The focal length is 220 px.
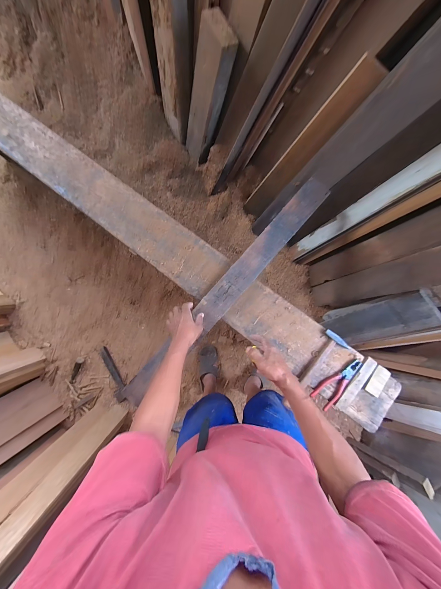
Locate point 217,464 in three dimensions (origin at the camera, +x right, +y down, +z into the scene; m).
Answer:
(-0.005, 0.271, 0.358)

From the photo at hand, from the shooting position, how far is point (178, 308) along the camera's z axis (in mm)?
689

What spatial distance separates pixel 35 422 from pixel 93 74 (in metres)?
1.943

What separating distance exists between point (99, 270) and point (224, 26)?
130.7 cm

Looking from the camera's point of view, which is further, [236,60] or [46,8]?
[46,8]

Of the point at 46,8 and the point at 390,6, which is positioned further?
the point at 46,8

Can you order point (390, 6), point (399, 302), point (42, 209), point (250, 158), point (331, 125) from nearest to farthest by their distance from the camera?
point (390, 6), point (331, 125), point (399, 302), point (250, 158), point (42, 209)

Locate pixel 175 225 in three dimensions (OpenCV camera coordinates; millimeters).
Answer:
(-165, -254, 808)

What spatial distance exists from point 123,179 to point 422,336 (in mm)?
1543

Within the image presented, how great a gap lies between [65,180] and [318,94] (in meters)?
0.942

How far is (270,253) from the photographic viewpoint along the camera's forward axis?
2.468ft

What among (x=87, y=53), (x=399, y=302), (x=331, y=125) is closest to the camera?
(x=331, y=125)

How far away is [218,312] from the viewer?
2.428 feet

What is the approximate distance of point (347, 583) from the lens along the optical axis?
0.188m

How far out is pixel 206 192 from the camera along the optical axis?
49.32 inches

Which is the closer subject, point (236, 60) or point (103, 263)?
point (236, 60)

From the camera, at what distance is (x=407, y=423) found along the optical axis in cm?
101.6

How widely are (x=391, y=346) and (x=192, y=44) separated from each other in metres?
1.489

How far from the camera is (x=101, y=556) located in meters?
0.197

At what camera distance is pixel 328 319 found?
1226 mm

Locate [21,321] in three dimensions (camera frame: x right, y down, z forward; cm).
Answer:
(-125.1, 16.6, 141.6)

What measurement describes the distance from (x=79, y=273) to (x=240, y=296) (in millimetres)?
1260

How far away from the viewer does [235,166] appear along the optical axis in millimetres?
1067
